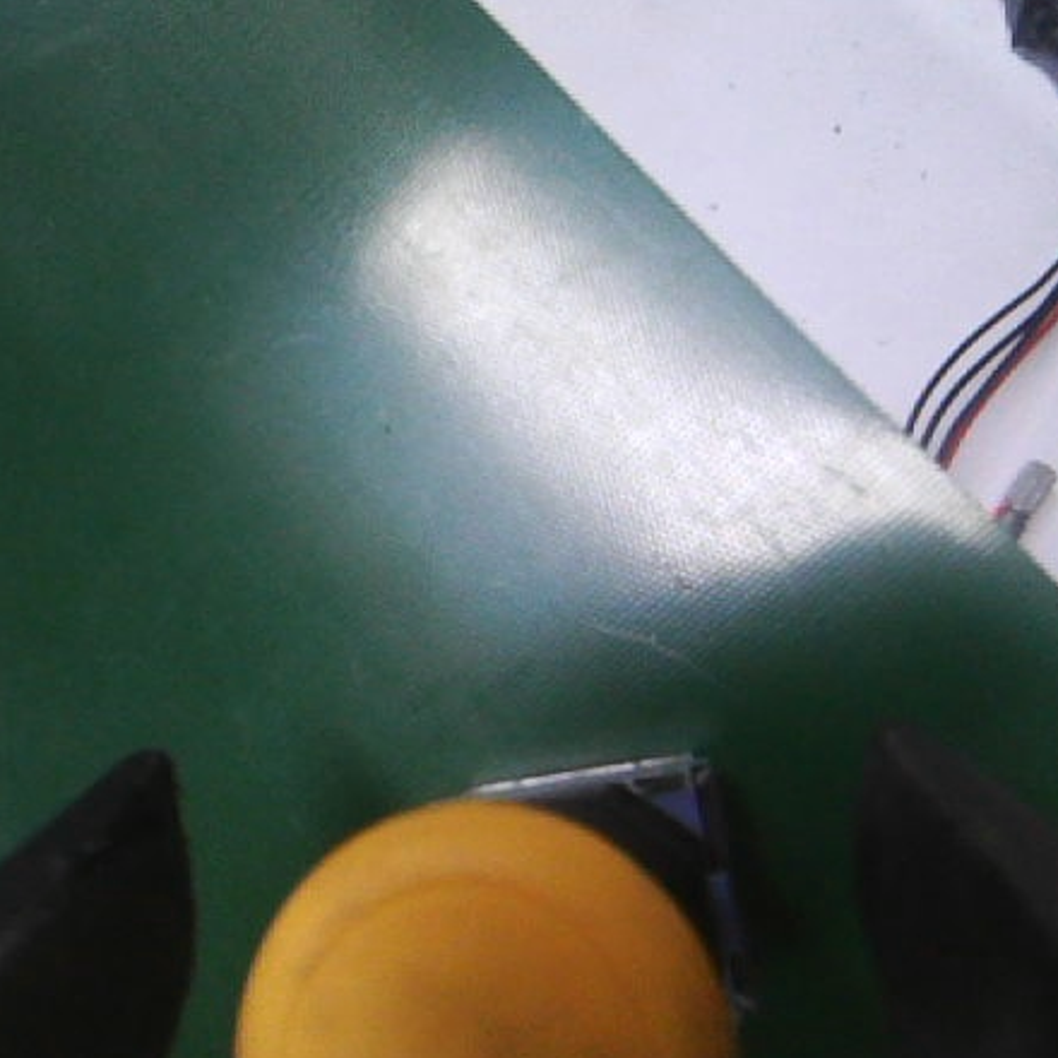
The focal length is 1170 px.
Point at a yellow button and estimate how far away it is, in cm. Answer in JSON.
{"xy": [477, 955], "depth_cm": 9.7}
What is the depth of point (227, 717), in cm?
16.5
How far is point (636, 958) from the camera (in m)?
0.100
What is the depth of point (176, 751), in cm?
16.6
